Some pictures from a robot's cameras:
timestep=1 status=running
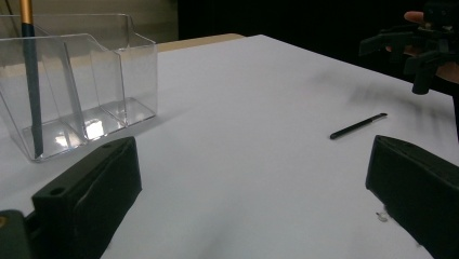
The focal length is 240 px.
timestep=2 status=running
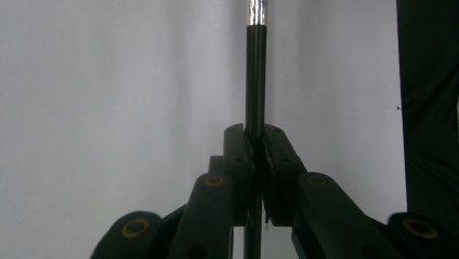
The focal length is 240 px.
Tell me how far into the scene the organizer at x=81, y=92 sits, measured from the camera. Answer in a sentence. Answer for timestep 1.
Seen from the camera, the organizer at x=81, y=92 lies at a depth of 0.196 m.
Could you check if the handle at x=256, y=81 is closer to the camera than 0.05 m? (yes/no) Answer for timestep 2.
no
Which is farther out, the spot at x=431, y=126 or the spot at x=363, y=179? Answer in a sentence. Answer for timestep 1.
As for the spot at x=431, y=126 and the spot at x=363, y=179, the farther away is the spot at x=431, y=126.
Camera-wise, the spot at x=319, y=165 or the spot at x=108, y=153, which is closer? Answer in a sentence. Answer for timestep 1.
Of the spot at x=319, y=165 and the spot at x=108, y=153, the shallower in depth is the spot at x=108, y=153.
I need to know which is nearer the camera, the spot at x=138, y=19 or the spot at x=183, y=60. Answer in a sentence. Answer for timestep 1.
Comparing how far the spot at x=138, y=19 and the spot at x=183, y=60 are from the camera, the nearer is the spot at x=183, y=60.
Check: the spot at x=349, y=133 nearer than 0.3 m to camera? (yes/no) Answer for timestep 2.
yes
